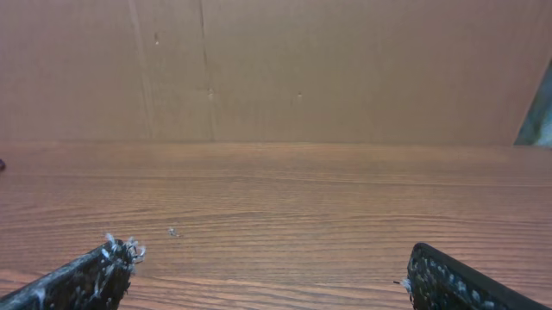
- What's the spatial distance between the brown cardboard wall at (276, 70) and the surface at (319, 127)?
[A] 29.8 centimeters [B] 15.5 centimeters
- B
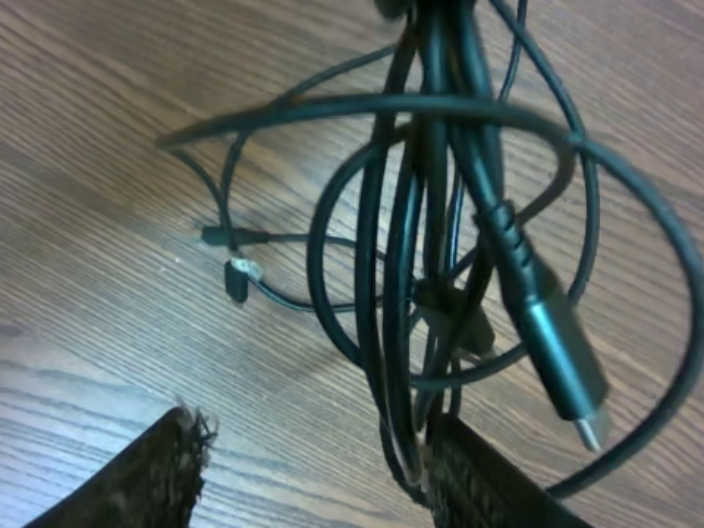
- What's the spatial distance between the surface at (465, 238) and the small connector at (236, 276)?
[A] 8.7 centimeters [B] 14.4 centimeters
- B
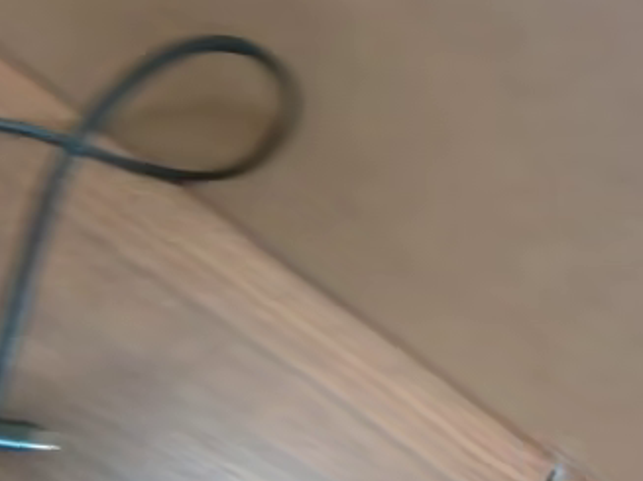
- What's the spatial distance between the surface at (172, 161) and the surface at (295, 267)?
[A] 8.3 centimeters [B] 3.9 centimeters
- A
